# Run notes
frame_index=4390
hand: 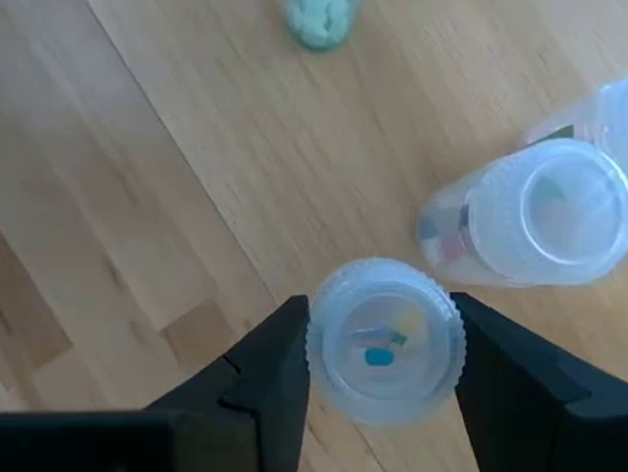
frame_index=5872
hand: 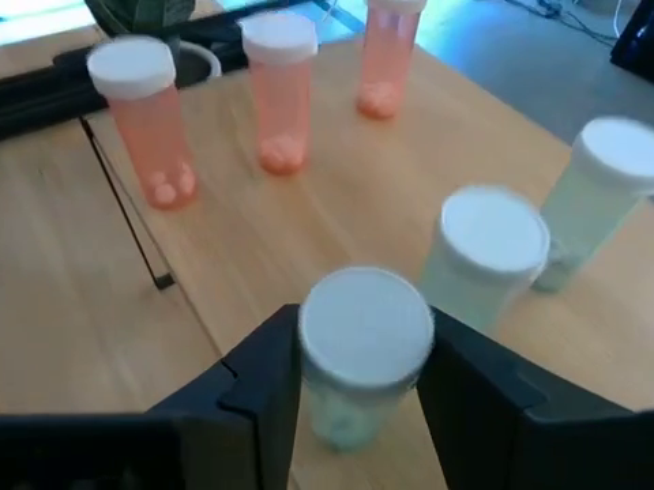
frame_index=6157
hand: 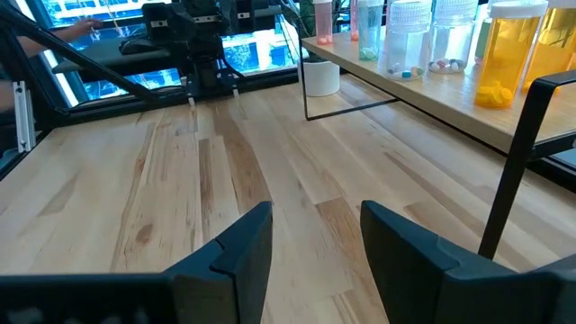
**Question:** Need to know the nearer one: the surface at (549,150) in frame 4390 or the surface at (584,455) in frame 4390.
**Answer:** The surface at (584,455) in frame 4390

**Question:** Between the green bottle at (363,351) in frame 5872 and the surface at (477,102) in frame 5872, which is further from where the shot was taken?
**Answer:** The surface at (477,102) in frame 5872

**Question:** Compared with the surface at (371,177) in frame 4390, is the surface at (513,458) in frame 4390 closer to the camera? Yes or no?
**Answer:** Yes

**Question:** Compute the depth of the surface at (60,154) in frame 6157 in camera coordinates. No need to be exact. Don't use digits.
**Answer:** Fifty-three centimetres

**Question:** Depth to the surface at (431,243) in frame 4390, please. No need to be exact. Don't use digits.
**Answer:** Fourteen centimetres

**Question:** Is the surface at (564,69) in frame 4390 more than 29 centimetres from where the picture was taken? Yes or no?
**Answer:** No

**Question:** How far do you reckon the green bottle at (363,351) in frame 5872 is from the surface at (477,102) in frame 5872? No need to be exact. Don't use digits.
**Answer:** Twenty centimetres

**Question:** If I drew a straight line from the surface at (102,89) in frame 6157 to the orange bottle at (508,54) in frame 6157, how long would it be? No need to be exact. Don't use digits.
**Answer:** Eighty-six centimetres

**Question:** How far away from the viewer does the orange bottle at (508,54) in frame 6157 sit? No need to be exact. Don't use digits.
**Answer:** Seventeen centimetres

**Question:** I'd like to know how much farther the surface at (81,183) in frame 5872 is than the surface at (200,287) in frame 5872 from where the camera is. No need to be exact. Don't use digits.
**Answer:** Twenty-three centimetres

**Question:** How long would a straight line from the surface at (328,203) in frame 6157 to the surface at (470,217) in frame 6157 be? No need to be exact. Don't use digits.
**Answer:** Fifteen centimetres

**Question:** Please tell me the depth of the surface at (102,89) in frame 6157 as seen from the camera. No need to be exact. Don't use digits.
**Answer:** Seventy-five centimetres

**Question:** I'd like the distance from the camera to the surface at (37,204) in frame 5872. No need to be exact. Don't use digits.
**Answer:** Thirty-seven centimetres

